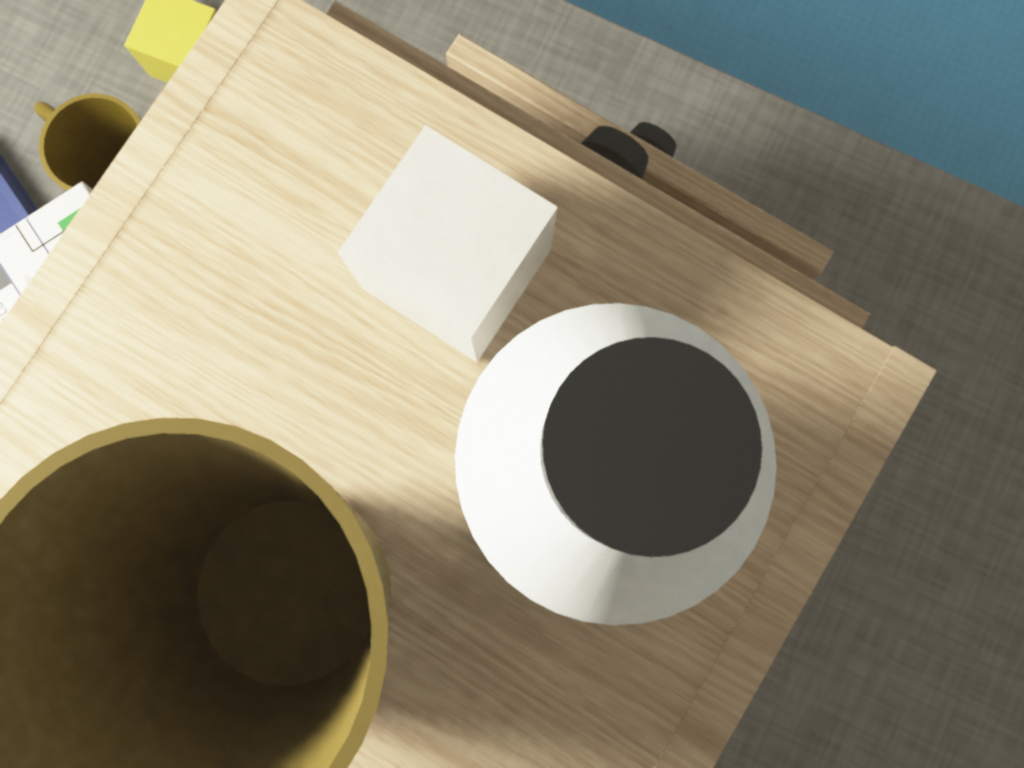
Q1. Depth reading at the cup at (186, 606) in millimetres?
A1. 258 millimetres

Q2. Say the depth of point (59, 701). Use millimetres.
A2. 194 millimetres

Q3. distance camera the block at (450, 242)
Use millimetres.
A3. 240 millimetres

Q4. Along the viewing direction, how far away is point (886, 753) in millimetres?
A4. 639 millimetres

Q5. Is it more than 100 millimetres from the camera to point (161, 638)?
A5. yes

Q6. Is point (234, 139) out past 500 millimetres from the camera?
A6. no

